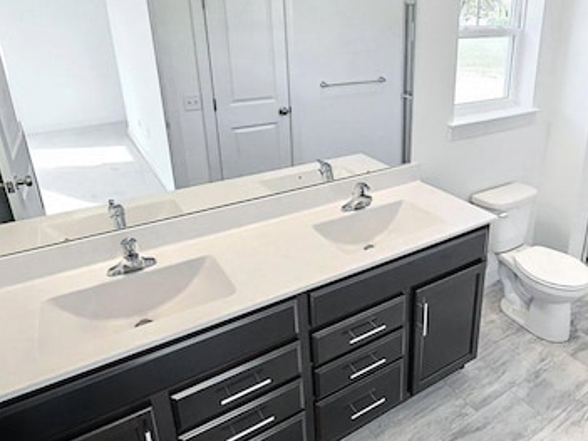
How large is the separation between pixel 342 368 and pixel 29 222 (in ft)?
3.68

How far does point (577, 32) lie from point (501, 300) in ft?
5.31

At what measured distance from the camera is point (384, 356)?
1.76 m

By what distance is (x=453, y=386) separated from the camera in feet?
6.81

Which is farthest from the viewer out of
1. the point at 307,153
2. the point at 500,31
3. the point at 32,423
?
the point at 500,31

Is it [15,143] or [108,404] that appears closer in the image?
[108,404]

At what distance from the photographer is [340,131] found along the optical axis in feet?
6.47

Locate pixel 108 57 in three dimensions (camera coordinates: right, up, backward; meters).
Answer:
(-0.57, 0.53, -1.54)

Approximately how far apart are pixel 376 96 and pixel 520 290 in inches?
53.7

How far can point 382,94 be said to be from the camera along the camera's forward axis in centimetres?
199

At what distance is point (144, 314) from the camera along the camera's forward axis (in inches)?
64.9

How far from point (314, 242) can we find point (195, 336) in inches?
21.3

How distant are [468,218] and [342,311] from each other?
0.64 m

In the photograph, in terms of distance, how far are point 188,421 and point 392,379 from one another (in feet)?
2.59

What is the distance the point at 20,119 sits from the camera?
5.03 ft

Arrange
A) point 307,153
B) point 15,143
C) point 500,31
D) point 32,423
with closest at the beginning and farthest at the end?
point 32,423 → point 15,143 → point 307,153 → point 500,31

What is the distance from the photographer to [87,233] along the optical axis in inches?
66.4

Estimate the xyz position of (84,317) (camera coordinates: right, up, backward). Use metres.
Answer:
(-0.60, -0.28, -1.57)

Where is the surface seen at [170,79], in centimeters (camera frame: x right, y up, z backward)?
(-41, 50, -165)

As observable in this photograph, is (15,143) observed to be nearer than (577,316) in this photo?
Yes

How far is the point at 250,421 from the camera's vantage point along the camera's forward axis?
156cm

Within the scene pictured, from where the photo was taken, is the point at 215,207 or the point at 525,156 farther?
the point at 525,156

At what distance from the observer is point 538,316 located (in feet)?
7.36
